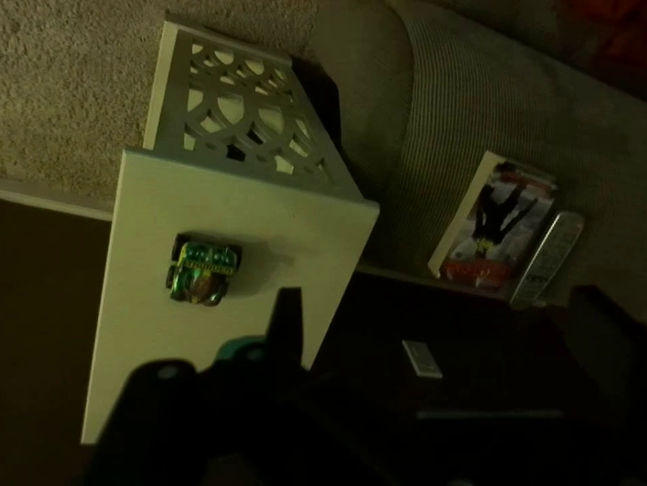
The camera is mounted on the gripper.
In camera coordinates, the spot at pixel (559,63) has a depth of 75.8 cm.
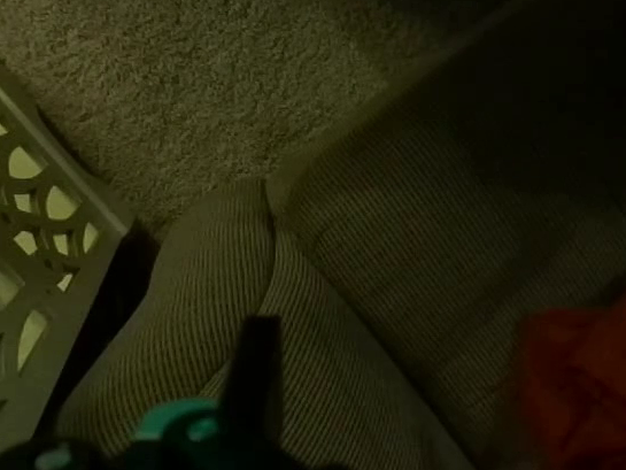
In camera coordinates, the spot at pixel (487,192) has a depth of 79.4 cm.
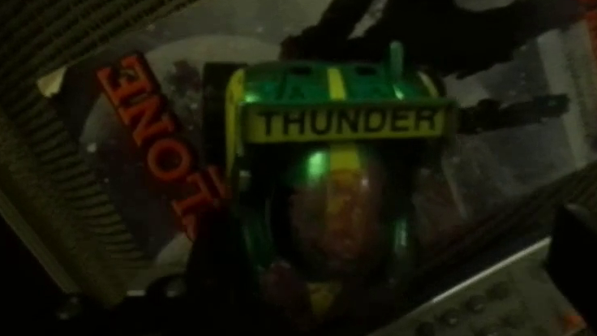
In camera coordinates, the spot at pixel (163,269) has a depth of 19.0 cm.
